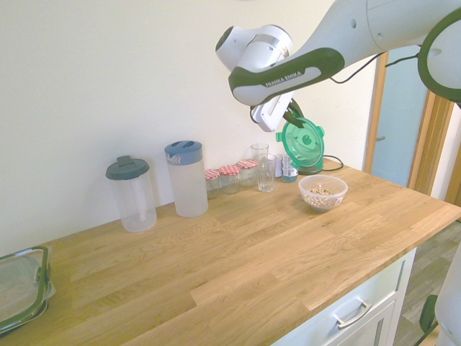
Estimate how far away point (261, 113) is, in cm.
74.9
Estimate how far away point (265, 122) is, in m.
0.762
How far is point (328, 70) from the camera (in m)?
0.475
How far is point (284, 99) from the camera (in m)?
0.788
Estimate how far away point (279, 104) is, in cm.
78.0
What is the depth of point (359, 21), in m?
0.417
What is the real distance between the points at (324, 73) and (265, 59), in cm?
15.2
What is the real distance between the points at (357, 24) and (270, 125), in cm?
37.2
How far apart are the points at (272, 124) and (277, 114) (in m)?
0.032
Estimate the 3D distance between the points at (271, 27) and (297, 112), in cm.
28.3
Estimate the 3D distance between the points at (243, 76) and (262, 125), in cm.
21.2
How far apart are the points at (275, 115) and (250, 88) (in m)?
0.213
